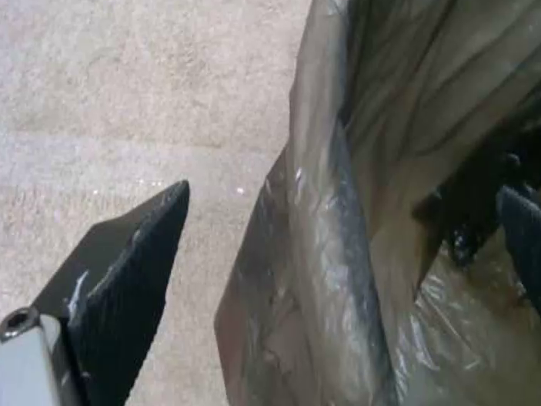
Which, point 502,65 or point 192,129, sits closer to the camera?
point 502,65

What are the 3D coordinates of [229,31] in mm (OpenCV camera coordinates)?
(-45, -145, 427)

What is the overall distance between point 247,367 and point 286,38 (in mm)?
345

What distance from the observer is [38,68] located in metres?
0.364

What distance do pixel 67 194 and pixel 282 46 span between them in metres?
0.251

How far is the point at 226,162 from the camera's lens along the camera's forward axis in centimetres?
36.1

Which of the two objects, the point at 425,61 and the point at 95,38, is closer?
the point at 425,61

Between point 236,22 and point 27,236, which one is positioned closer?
point 27,236

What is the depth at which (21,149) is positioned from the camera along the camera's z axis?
1.079ft

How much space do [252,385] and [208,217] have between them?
7.51 inches

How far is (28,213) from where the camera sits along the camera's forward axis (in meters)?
0.309

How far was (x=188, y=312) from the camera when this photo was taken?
301 millimetres

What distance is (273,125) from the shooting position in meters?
0.391

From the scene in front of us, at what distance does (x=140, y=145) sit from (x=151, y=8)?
0.139 meters

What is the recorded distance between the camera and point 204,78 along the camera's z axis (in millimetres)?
394

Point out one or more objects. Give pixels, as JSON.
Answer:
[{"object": "lined wall", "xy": [331, 237]}]

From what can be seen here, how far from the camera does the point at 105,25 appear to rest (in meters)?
0.399

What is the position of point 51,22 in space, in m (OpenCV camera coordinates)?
(-0.217, -0.135, 0.388)
